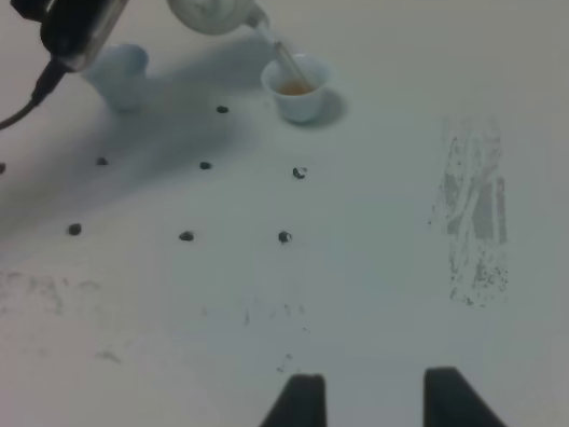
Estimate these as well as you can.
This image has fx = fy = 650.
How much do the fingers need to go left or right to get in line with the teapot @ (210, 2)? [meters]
Left 0.102 meters.
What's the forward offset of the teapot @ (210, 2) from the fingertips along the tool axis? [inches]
Roughly 16.5 inches.
